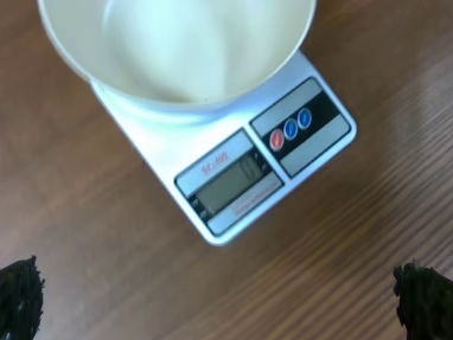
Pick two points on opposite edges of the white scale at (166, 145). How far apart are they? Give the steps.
Actual span ~ 15.1 cm
Edges: (152, 168), (303, 55)
Apparent span = sqrt((303 - 152)**2 + (168 - 55)**2) = 189 px
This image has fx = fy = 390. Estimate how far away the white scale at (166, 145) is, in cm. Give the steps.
Distance from the camera = focal length * actual span / apparent span = 390 * 15.1 / 189 = 31.2 cm
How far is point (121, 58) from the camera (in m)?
0.274
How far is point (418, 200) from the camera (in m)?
0.322
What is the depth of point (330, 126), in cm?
31.0
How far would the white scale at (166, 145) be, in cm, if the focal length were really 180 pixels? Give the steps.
Distance from the camera = focal length * actual span / apparent span = 180 * 15.1 / 189 = 14.4 cm
